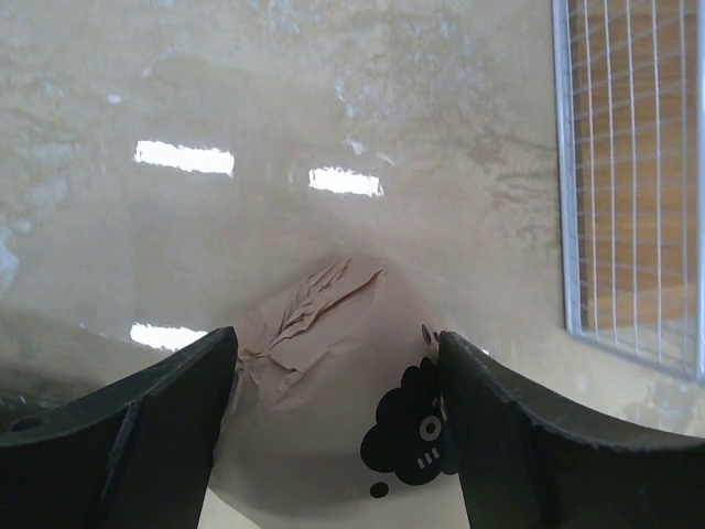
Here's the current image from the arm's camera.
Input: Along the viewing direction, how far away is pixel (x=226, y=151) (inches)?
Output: Somewhere near 8.1 in.
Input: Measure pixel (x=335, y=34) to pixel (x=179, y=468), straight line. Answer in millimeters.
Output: Roughly 198 mm in a straight line.
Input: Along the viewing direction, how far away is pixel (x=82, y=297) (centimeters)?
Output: Roughly 20.1 cm.
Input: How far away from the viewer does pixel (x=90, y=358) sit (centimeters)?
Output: It's about 20.5 cm away.
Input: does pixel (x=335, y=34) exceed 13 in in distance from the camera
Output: No.
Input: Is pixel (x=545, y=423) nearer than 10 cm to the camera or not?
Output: Yes.
